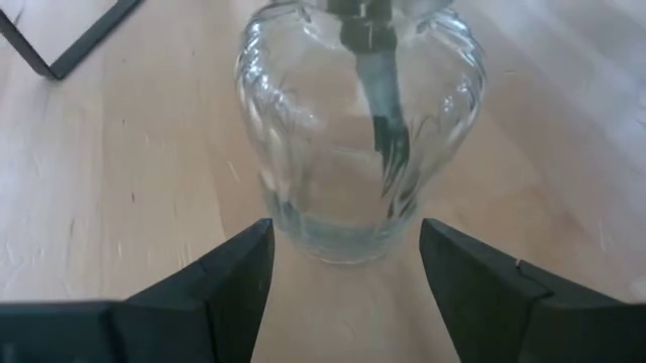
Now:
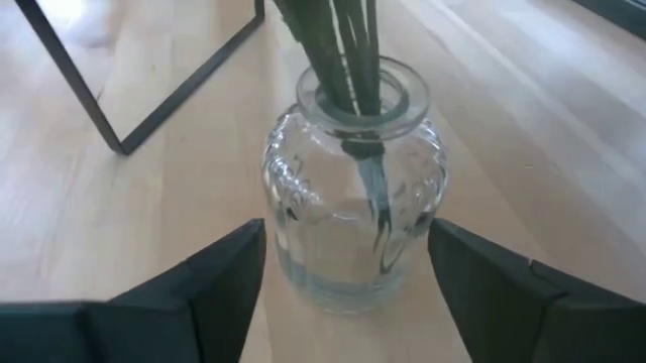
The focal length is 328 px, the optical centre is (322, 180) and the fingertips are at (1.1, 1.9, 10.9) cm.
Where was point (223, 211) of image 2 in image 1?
[175, 137]
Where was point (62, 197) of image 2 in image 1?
out of view
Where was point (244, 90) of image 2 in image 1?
[196, 3]
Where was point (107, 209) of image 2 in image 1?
[39, 139]
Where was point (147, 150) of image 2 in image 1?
[83, 74]
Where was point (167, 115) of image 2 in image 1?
[104, 34]
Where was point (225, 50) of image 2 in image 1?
out of view
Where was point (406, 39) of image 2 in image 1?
out of view
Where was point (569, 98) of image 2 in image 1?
[566, 10]
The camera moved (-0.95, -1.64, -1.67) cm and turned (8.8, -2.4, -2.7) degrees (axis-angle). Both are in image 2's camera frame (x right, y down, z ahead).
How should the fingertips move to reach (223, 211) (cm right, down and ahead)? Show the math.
Same point in image 1: (175, 137)
Lens distortion: small
Corrected for the turn = (175, 137) rotated by (-8.8, 2.4, 2.7) degrees = (193, 182)
Disparity in x = 193 - 223 = -30 px
Pixels from centre = 193 - 322 = -129 px
Depth = (focal length · move right - pixels from centre · move ahead) / disparity = (328 · (-0.95) - (-129) · (-1.67)) / (-30) = (-311.6 - 215.43) / (-30) = -527.03 / (-30) = 17.6 cm
Right of the camera = (x - centre x) · depth / focal length = (223 - 322) · 17.6 / 328 = -5.3 cm
Down from the camera = (y - centre y) · depth / focal length = (211 - 180) · 17.6 / 328 = 1.7 cm
Offset = (right, down, depth) - fingertips = (-5.3, 1.7, 17.6) - (1.1, 1.9, 10.9) = (-6.4, -0.2, 6.7) cm
Between the fingers? no
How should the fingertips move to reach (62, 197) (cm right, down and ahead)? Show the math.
Same point in image 1: out of view, so can't triangulate
Depth by eye ≈ 17.8 cm
Right of the camera ≈ -14.3 cm
Down from the camera ≈ 0.9 cm
Offset = (right, down, depth) - fingertips = (-14.3, 0.9, 17.8) - (1.1, 1.9, 10.9) = (-15.4, -1.0, 6.9) cm
Between the fingers? no
